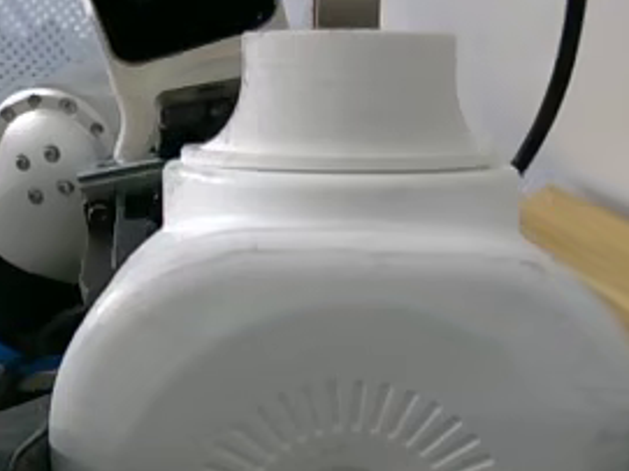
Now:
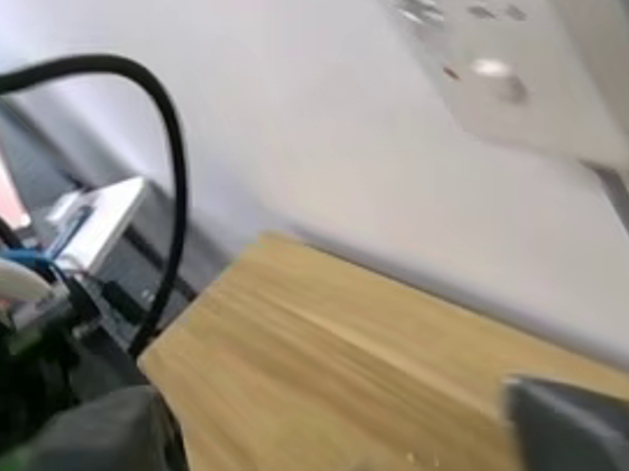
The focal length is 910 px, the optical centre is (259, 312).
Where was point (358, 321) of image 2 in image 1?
out of view
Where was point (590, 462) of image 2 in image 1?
on the gripper
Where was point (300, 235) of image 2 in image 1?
[589, 196]
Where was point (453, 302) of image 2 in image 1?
out of view
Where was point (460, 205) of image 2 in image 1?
out of view
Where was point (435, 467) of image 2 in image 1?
out of view
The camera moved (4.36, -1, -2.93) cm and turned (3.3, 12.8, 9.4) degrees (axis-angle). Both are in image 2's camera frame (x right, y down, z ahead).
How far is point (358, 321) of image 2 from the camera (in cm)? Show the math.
In image 1: out of view, so can't triangulate
Depth ~ 61.2 cm
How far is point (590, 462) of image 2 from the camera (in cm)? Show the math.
In image 1: it moves with the camera, so can't triangulate
Depth ~ 8.2 cm
